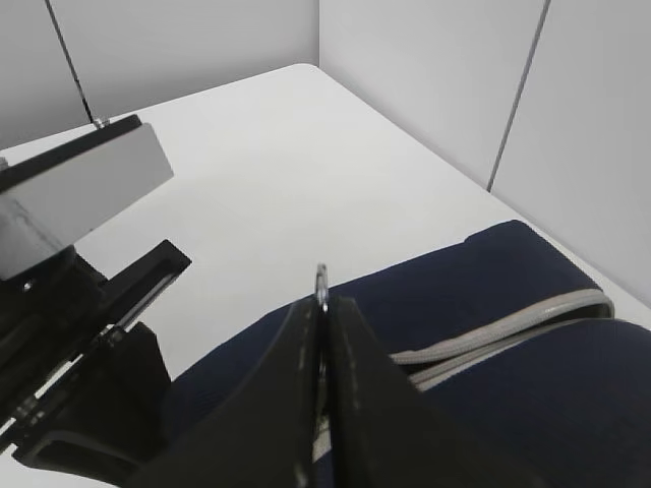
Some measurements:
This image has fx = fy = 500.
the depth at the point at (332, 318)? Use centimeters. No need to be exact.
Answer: 10 cm
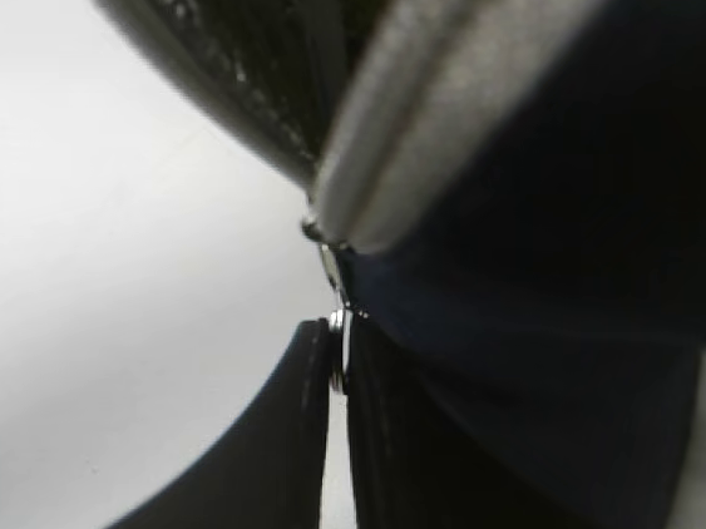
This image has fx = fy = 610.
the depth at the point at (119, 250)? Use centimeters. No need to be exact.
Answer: 22 cm
